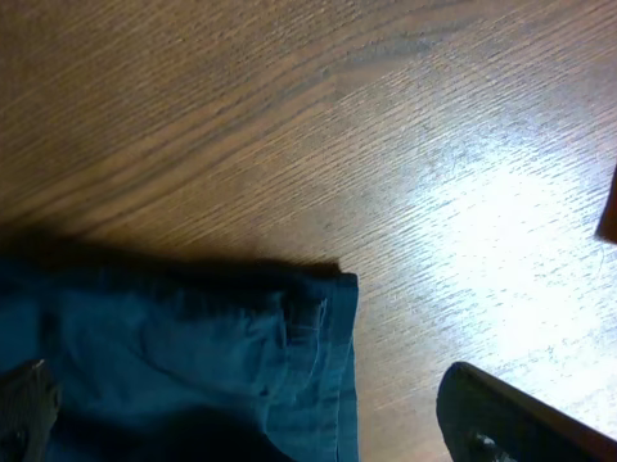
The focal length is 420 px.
What's the forward offset of the dark navy-blue fabric garment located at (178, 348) from the fingertips along the tool axis?
A) 4.9 cm B) 10.9 cm C) 7.3 cm D) 16.1 cm
C
How far should you strafe to line up with the dark navy-blue fabric garment?
A) 3.1 cm to the left B) 3.1 cm to the right
A
